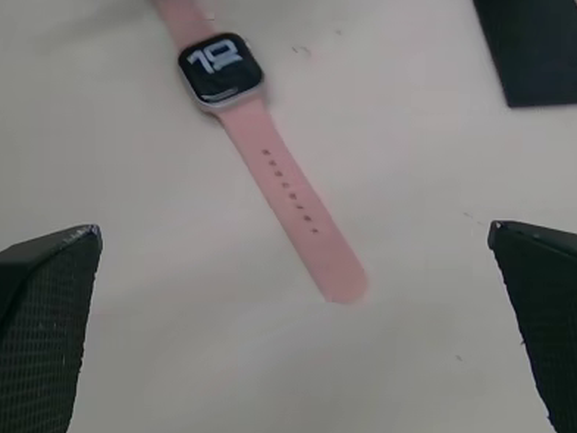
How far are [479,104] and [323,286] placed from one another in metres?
0.108

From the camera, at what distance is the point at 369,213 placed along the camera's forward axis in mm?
217

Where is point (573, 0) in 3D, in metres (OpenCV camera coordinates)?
(0.136, -0.103, 0.277)

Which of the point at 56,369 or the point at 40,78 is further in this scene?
the point at 40,78

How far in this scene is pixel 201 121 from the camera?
0.769 ft

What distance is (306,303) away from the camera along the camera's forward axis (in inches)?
7.79

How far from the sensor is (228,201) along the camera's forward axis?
0.217m

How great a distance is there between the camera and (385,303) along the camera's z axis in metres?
0.198

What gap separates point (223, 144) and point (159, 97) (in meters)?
0.038

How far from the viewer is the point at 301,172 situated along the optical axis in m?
0.225

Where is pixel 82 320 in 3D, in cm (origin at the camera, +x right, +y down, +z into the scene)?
(-3.4, 1.7, 9.4)

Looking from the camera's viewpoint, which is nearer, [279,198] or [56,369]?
[56,369]

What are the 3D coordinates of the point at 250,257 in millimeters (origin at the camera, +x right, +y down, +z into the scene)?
(-14, 14, 206)

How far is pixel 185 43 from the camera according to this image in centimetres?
25.5

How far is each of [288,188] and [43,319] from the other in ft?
0.499

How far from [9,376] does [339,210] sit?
0.163m

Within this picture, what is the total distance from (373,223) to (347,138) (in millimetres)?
40

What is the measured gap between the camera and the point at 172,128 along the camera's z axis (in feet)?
0.762

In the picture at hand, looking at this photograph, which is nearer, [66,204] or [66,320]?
[66,320]

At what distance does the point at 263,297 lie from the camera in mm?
198
